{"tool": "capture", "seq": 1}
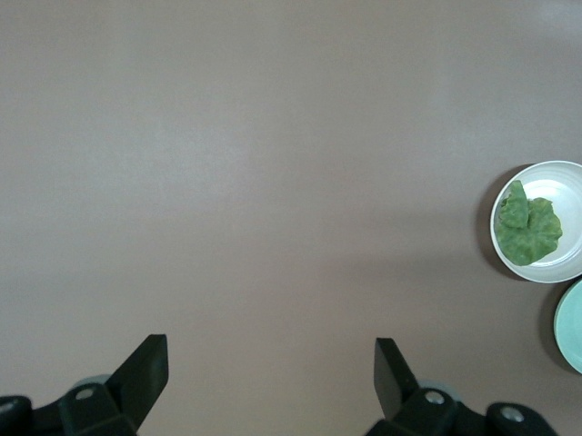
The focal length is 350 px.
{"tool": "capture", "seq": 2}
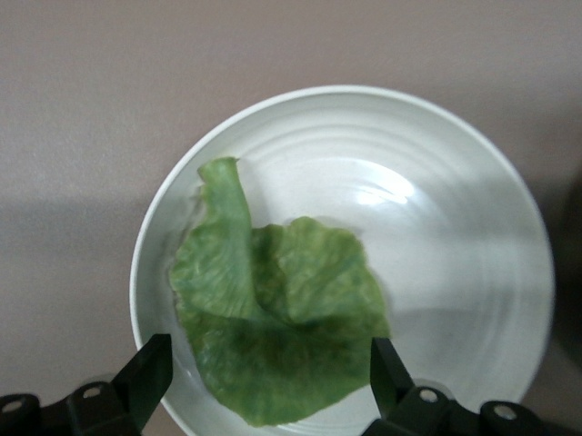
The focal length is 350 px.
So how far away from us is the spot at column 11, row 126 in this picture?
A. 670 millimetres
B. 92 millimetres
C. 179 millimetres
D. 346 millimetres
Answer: C
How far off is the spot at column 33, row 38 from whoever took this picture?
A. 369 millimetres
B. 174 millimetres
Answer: B
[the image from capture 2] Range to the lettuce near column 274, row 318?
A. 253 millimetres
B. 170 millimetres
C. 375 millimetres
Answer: B
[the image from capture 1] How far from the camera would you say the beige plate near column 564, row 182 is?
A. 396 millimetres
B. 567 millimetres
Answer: B
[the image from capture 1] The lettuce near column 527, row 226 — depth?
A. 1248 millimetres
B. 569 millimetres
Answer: B
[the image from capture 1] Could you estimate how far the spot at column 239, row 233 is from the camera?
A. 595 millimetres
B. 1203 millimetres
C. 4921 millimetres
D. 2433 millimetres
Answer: A
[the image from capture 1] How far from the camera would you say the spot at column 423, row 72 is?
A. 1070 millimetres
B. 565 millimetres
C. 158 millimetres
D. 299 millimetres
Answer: B
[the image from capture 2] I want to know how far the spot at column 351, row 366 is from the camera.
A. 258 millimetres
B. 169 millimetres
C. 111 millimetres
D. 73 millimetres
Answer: B
